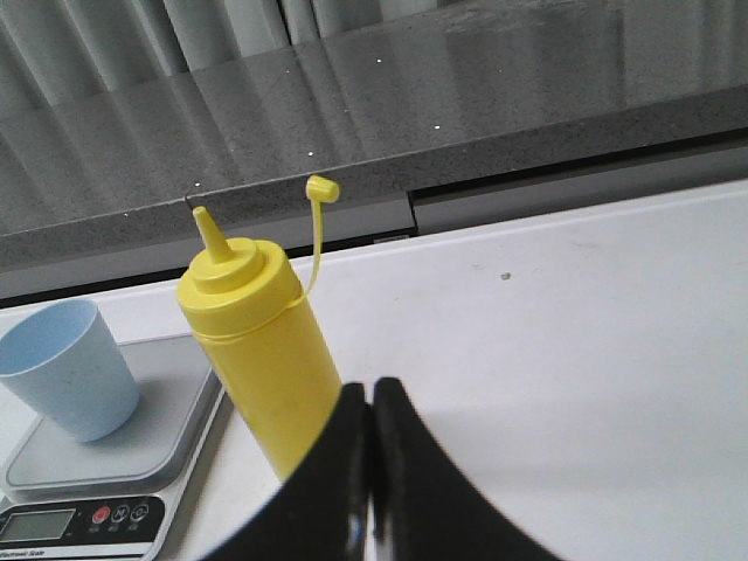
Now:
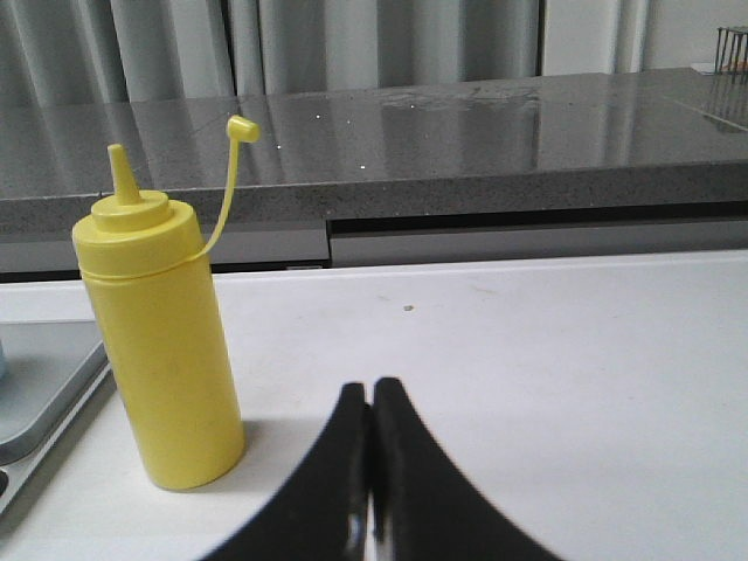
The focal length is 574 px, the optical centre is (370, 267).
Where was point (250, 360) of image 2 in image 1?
[355, 352]
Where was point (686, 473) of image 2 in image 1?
out of view
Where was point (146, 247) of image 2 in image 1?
[247, 305]
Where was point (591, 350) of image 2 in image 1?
[715, 308]
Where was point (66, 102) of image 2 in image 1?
[131, 81]
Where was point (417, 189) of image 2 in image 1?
[500, 146]
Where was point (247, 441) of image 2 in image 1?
hidden
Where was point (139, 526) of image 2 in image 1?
hidden
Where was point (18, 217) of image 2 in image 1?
[117, 230]
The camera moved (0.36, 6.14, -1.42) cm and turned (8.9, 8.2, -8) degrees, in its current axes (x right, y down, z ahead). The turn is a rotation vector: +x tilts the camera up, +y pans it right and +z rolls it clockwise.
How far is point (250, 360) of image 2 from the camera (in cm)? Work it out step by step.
In image 1: (355, 352)
Lens distortion: small
Without the rotation = (355, 352) rotated by (-8.9, -8.2, 8) degrees = (251, 439)
Shift in y = 439 - 360 = 79 px
Pixels from centre = 439 - 267 = 172 px
Depth = (focal length * move down - pixels from centre * move ahead) / shift = (574 * 6.14 - 172 * (-1.42)) / 79 = (3524.36 - (-244.24)) / 79 = 3768.6 / 79 = 47.7 cm
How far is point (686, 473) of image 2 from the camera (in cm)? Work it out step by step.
In image 1: out of view, so can't triangulate
Estimated depth ~ 33.3 cm
